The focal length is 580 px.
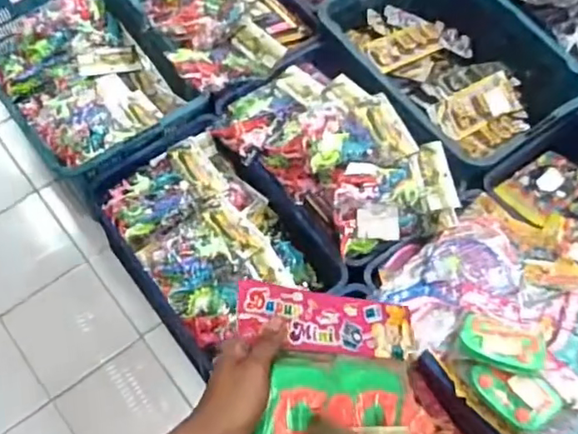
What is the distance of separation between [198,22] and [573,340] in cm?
123.3

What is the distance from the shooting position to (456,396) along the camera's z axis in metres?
1.37

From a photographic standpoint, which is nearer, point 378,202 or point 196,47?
point 378,202

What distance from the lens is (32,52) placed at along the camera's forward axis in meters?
1.79

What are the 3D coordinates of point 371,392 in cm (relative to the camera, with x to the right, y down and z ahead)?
(8.1, 17.4, 57.5)

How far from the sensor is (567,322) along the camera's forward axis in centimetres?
142.5

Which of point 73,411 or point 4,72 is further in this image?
point 4,72

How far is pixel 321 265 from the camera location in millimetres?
1535

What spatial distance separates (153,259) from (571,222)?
1.21 m

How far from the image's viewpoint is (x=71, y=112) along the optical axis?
1.65m

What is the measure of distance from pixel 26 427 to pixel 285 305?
1274 mm

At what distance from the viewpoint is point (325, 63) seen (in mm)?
1798

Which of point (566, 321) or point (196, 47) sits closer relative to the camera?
point (566, 321)

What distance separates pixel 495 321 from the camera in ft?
4.53

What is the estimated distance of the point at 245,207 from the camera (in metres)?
1.59

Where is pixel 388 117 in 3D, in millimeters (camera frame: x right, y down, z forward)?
(256, -255, 1580)

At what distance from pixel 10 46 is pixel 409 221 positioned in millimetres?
1306

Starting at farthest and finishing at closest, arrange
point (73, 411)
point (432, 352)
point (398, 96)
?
point (398, 96) > point (73, 411) > point (432, 352)

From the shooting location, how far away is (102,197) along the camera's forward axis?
5.016ft

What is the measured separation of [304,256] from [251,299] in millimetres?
1005

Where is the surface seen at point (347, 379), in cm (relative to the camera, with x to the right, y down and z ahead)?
(5.7, 15.8, 56.4)

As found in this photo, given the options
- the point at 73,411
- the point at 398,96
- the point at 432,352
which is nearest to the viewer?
the point at 432,352

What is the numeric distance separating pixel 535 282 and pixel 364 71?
0.74 m
